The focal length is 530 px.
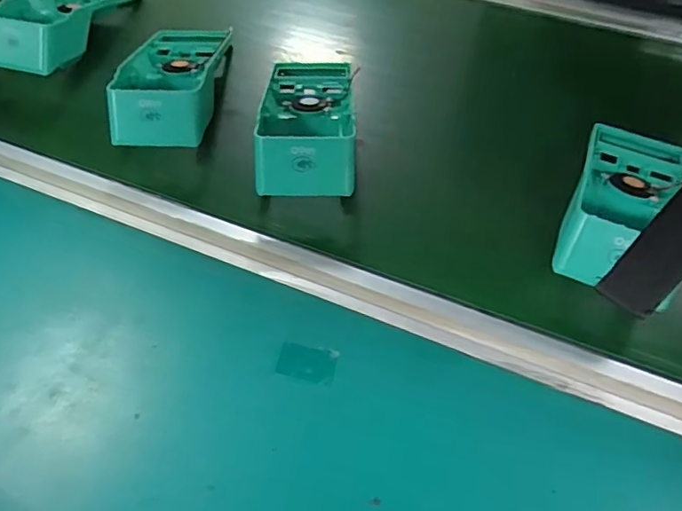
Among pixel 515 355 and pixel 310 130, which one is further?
pixel 310 130

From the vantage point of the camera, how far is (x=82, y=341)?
0.363 m

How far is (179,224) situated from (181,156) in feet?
0.254

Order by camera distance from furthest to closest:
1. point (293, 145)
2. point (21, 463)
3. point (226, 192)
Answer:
1. point (226, 192)
2. point (293, 145)
3. point (21, 463)

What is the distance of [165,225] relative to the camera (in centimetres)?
42.3

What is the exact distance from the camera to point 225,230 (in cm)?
42.2

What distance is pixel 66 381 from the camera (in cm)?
34.6

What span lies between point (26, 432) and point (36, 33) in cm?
37.9

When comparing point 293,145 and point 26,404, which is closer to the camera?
point 26,404

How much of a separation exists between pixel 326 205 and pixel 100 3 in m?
0.355

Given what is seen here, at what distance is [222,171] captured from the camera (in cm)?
46.5

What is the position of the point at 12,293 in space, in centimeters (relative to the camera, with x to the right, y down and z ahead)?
(-24.2, 2.8, 38.2)

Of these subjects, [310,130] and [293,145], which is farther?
[310,130]

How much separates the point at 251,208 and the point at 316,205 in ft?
0.177

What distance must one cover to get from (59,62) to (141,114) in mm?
154

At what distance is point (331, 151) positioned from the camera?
1.355 feet

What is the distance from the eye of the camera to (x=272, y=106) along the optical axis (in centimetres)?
46.8

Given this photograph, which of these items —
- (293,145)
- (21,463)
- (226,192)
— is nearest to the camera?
(21,463)

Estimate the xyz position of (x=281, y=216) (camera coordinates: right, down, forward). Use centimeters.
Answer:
(-4.9, -3.2, 43.5)

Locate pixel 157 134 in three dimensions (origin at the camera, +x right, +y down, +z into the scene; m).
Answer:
(-0.156, -0.103, 0.445)

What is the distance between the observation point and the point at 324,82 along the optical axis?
51.1 cm

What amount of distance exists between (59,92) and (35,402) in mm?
325

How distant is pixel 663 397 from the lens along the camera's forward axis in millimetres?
350
